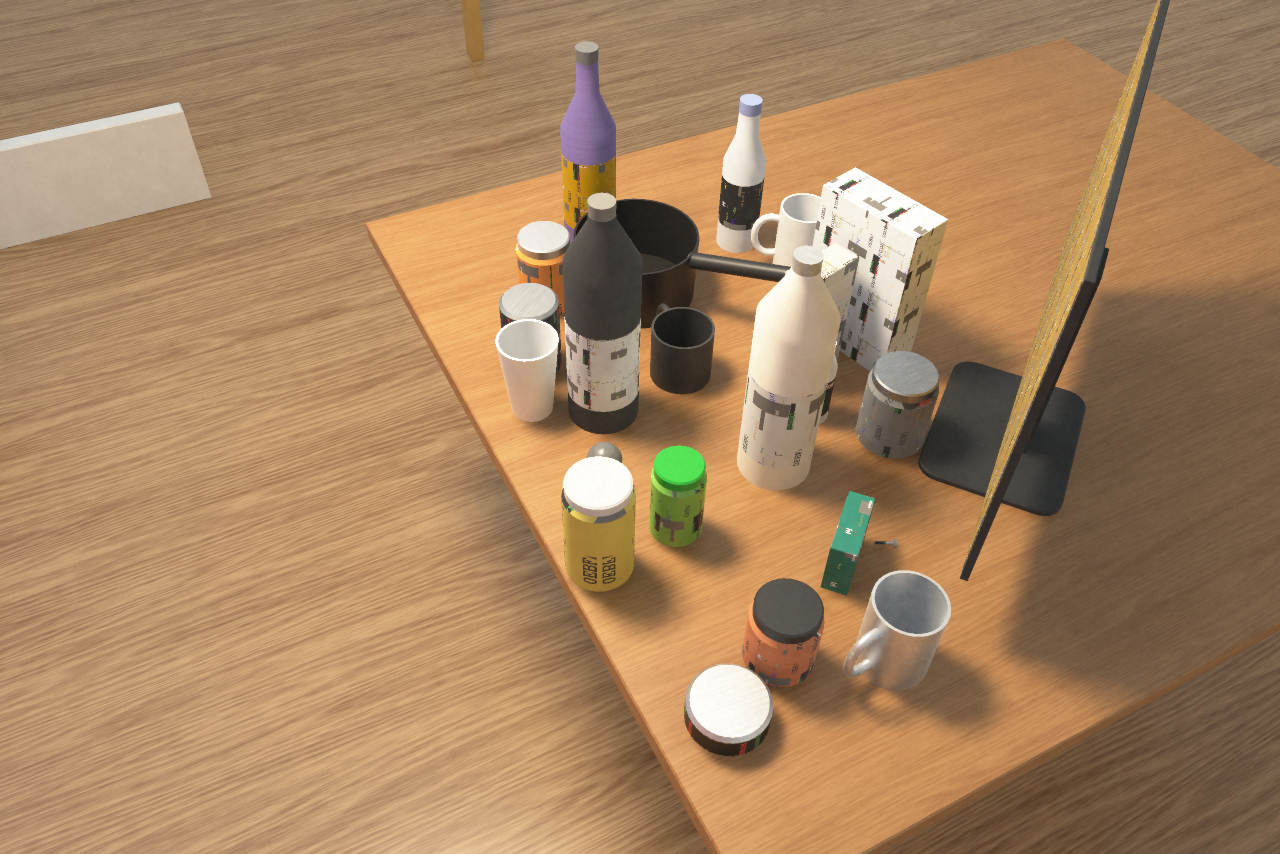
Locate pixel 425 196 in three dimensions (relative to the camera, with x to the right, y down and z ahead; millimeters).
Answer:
(-587, -631, 2867)

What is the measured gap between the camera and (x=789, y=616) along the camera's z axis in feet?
3.292

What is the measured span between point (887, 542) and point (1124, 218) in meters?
0.794

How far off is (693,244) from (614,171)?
0.501 ft

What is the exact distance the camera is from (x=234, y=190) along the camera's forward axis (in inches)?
112.92

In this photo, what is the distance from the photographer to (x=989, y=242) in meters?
1.575

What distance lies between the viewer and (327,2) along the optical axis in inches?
143.74

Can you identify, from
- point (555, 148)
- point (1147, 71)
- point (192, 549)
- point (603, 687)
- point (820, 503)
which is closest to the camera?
point (1147, 71)

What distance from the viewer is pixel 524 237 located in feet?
4.501

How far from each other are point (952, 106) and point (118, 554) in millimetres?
1769

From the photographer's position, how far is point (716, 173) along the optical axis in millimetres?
1687

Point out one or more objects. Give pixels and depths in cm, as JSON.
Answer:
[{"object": "cup", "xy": [529, 374], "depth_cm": 123.1}]

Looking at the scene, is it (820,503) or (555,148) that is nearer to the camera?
(820,503)

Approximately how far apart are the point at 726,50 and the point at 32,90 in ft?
7.129

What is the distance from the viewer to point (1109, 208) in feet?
2.731

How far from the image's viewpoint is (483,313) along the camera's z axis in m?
1.441

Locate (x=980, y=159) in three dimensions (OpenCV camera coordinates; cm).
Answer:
(56.2, -44.2, 173.1)

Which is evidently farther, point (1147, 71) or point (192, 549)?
point (192, 549)
